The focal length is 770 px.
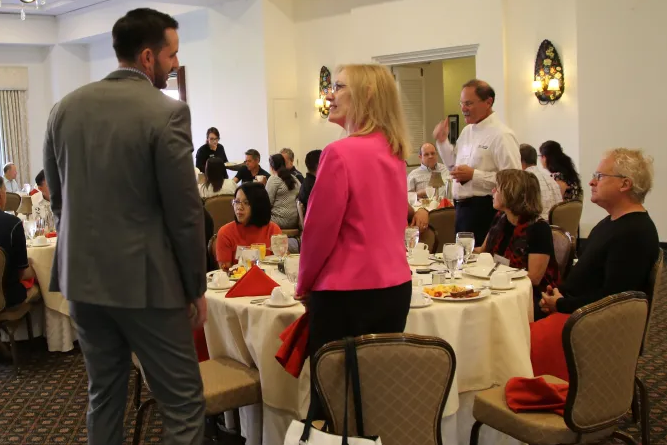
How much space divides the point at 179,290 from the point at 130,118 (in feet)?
1.86

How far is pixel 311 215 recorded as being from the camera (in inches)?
101

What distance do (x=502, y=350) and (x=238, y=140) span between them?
10252 mm

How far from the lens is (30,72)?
1730 cm

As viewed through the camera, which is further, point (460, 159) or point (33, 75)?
point (33, 75)

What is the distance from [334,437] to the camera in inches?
90.7

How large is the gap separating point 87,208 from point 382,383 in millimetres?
1082

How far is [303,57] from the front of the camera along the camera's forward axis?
504 inches

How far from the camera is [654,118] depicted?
27.7 feet

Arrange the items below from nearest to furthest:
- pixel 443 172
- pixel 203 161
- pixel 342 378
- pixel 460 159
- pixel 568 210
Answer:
pixel 342 378
pixel 460 159
pixel 568 210
pixel 443 172
pixel 203 161

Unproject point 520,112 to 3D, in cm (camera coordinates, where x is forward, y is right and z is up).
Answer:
(1000, 243, 143)

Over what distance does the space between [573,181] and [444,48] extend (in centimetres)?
358

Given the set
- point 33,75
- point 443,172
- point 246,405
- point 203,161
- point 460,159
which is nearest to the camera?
point 246,405

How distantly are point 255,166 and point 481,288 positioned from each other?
6895 millimetres

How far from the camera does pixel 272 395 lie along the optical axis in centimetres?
327

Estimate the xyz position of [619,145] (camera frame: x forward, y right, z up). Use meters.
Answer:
(8.66, 3.23, 0.87)

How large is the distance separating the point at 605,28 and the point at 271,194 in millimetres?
4257

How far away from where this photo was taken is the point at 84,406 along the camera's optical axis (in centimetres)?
460

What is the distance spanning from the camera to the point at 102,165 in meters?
2.44

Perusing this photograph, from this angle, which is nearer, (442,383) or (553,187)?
(442,383)

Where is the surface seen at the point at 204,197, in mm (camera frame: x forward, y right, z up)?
(8055, -1340, 260)

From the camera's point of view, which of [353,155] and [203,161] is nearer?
[353,155]

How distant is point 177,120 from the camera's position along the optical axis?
2442 millimetres
